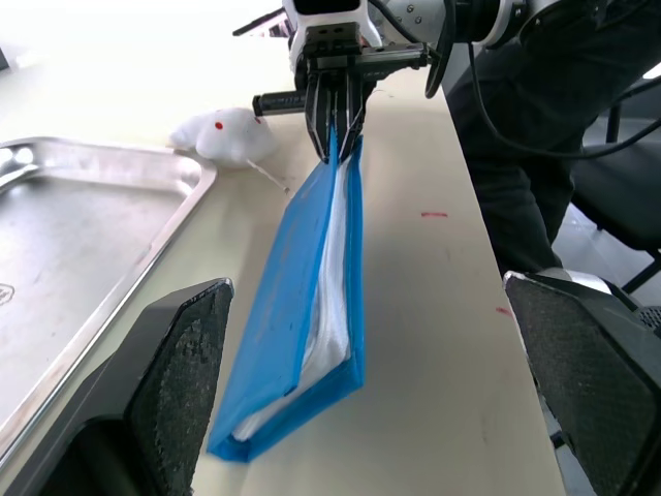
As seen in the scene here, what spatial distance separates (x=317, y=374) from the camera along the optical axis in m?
0.138

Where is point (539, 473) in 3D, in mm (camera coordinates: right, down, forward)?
(87, 95, 169)

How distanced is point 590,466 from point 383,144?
352 mm

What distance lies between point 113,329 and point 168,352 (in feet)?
0.607

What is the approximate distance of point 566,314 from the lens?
78 millimetres

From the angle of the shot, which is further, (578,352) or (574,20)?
(574,20)

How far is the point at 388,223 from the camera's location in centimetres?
30.0

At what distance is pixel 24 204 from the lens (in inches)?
12.80

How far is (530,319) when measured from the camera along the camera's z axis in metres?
0.093

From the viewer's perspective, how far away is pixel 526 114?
690mm

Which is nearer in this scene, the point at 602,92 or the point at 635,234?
the point at 602,92

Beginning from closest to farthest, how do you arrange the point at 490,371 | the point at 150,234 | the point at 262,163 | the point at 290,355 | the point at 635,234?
1. the point at 290,355
2. the point at 490,371
3. the point at 150,234
4. the point at 262,163
5. the point at 635,234

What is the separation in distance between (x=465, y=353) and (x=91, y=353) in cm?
19.6

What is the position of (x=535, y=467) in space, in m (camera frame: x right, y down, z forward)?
(0.087, 0.093, 0.171)

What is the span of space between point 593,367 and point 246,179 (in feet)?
0.998

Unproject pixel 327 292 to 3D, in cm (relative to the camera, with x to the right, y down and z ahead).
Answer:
(-0.2, 1.7, 15.6)

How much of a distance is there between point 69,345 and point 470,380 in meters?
0.206

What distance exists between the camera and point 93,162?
1.140 feet

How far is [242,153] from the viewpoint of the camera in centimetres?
32.5

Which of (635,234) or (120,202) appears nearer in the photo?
(120,202)

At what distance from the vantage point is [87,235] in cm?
29.4

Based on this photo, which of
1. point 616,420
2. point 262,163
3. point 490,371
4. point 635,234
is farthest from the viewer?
point 635,234

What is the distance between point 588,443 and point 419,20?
333 mm
